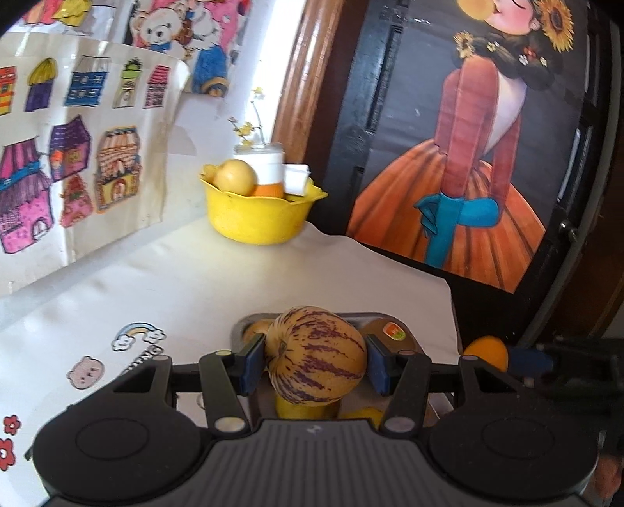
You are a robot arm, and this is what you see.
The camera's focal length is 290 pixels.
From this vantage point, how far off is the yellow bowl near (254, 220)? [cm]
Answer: 42.0 centimeters.
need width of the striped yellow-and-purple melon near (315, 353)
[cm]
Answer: 4.6 centimeters.
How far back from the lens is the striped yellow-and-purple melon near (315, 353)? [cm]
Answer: 11.8 centimeters.
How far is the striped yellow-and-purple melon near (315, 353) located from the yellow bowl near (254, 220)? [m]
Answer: 0.333 meters.
